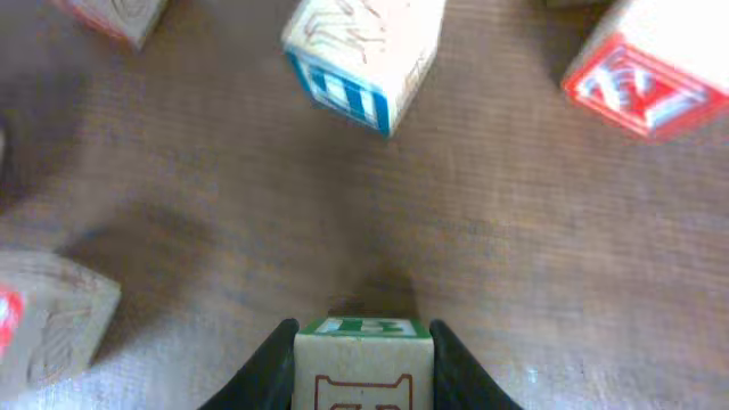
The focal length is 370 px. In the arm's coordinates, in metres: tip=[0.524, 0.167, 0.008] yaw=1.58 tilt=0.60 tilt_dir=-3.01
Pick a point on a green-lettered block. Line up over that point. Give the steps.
Green-lettered block: at (365, 376)
Where the gripper would land: (360, 339)
Gap right in the image ≈ 0.003 m
Gap up in the image ≈ -0.004 m
Image right, in the arm's axes = (cos(yaw), sin(yaw)) = (cos(1.58), sin(1.58)) = (-0.009, 1.000)
Image up, in the arm's axes = (-sin(yaw), cos(yaw)) = (-1.000, -0.009)
Move = gap right × image right + gap up × image up = 0.003 × (-0.009, 1.000) + (-0.004) × (-1.000, -0.009) = (0.004, 0.003) m
Goal = tip + move = (0.524, 0.167) + (0.004, 0.003) = (0.528, 0.170) m
Distance to move = √(0.004² + 0.003²) = 0.005 m
Lined up already (within 0.02 m)? 0.005 < 0.02, so yes
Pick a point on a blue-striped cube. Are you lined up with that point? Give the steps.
Blue-striped cube: at (365, 57)
Where the gripper would land: (360, 339)
Gap right in the image ≈ 0.003 m
Gap up in the image ≈ 0.066 m
Image right, in the arm's axes = (cos(yaw), sin(yaw)) = (cos(1.58), sin(1.58)) = (-0.009, 1.000)
Image up, in the arm's axes = (-sin(yaw), cos(yaw)) = (-1.000, -0.009)
Move = gap right × image right + gap up × image up = 0.003 × (-0.009, 1.000) + 0.066 × (-1.000, -0.009) = (-0.066, 0.002) m
Goal = tip + move = (0.524, 0.167) + (-0.066, 0.002) = (0.458, 0.169) m
Distance to move = √((-0.066)² + 0.002²) = 0.066 m
Lined up (within 0.02 m)? 0.066 ≥ 0.02, so no
